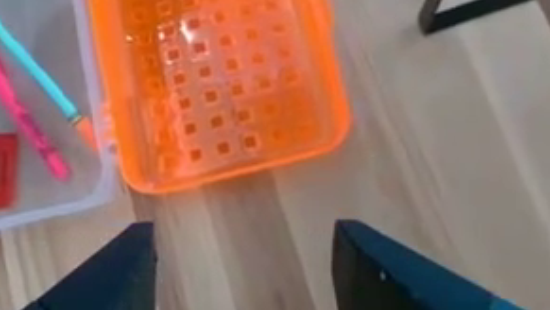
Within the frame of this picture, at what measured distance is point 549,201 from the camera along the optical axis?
363 mm

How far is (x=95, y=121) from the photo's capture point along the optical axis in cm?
34.3

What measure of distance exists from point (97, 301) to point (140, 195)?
0.304 m

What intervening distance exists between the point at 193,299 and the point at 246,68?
0.469ft

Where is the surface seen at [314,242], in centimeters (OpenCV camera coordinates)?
(2.2, 5.1, 36.1)

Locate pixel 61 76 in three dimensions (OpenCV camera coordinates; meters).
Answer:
(-0.141, -0.052, 0.388)

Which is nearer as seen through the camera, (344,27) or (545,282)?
(545,282)

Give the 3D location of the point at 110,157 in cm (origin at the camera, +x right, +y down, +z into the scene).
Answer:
(-9.5, 0.2, 34.3)

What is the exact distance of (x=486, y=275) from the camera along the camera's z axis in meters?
0.356

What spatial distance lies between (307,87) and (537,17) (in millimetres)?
143

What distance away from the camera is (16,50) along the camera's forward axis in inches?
13.36

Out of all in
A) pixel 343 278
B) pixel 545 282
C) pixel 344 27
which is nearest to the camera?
pixel 343 278

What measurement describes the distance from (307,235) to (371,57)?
4.54 inches

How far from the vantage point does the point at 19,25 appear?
0.397m

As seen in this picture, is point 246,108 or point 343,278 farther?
point 246,108

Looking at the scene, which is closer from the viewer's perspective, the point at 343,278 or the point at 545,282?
the point at 343,278

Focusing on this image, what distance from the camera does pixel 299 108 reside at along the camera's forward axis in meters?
0.374

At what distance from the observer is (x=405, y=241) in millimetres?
361

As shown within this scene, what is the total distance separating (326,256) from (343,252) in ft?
0.857

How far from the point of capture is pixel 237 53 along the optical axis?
383 millimetres

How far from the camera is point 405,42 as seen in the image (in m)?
0.385

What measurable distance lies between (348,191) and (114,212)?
5.57 inches

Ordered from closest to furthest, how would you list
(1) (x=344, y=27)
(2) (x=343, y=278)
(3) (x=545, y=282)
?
(2) (x=343, y=278)
(3) (x=545, y=282)
(1) (x=344, y=27)
